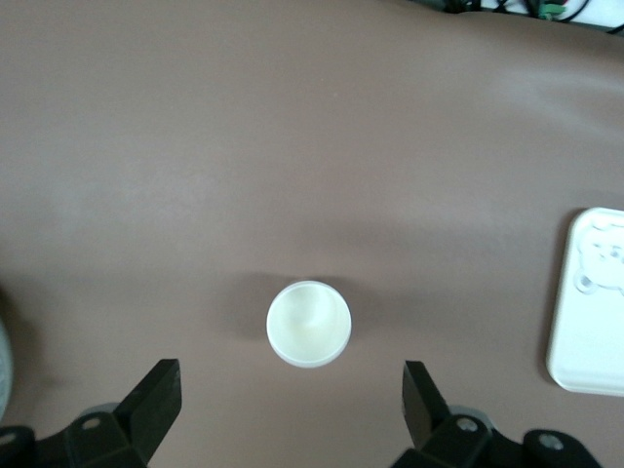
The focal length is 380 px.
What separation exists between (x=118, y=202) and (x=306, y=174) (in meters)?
0.205

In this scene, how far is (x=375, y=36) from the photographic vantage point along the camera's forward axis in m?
0.421

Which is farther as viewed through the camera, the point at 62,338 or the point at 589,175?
the point at 589,175

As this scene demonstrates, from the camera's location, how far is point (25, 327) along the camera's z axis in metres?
0.400

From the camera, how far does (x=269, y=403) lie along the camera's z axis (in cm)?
43.0

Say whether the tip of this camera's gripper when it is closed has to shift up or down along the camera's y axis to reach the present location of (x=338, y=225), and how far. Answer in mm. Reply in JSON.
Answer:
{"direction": "up", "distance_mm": 76}

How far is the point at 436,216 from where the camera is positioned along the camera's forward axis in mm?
438

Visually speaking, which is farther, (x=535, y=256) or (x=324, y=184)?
(x=535, y=256)

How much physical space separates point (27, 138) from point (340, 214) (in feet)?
1.112

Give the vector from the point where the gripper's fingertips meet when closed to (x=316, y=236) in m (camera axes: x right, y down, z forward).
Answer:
(0.012, -0.064, 0.261)

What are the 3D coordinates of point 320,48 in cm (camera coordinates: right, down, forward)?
(0.6, -21.0, 41.6)

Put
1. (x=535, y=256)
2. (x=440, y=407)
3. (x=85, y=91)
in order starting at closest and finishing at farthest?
(x=440, y=407) → (x=85, y=91) → (x=535, y=256)

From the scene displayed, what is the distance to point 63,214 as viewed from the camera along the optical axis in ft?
1.305

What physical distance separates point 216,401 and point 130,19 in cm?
42.4

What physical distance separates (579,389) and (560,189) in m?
0.245

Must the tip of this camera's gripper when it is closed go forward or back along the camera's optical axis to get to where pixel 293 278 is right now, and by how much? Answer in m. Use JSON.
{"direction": "forward", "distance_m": 0.261}

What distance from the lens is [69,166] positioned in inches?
15.58

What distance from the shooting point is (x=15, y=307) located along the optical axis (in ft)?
1.304

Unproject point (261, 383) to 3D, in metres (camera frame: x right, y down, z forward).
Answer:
(-0.061, 0.165, 0.428)

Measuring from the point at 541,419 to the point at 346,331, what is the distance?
30.5 cm

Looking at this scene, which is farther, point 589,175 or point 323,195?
point 589,175

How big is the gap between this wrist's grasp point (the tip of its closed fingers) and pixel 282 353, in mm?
180

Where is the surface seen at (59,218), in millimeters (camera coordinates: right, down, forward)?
(-271, -20, 397)

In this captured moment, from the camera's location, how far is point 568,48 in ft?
1.455

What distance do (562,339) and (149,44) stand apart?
58.1cm

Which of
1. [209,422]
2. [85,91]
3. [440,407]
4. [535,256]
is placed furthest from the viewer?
[535,256]

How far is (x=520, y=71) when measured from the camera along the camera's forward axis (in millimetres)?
439
